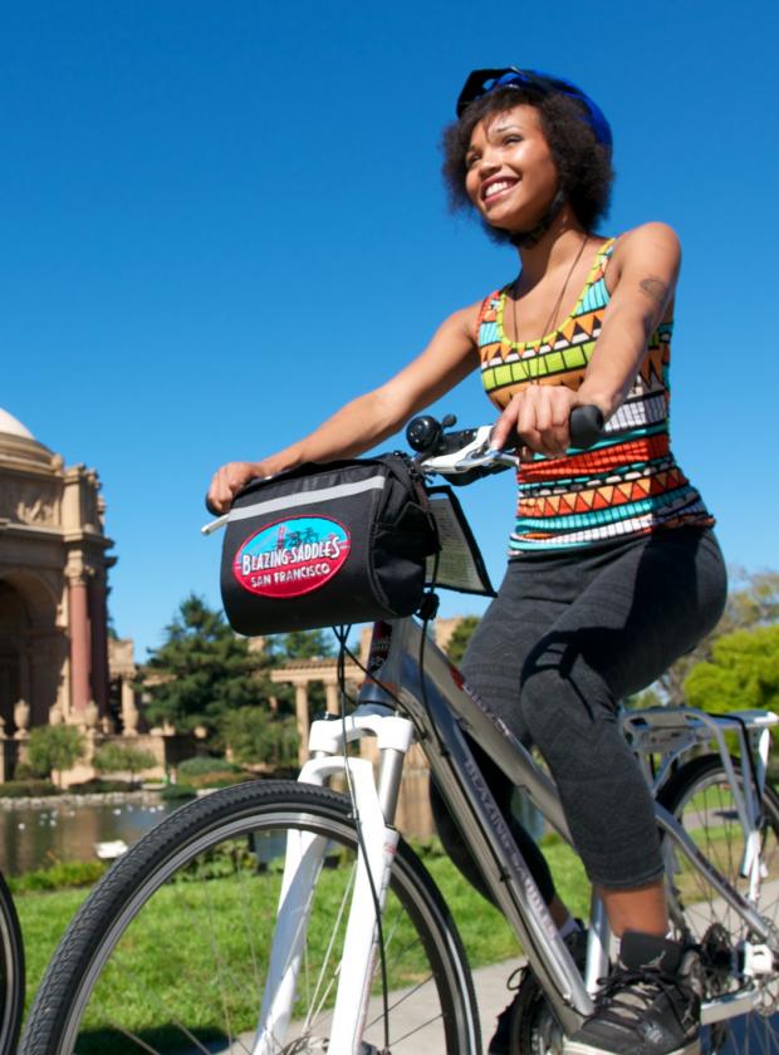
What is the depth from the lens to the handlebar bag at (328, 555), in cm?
182.5
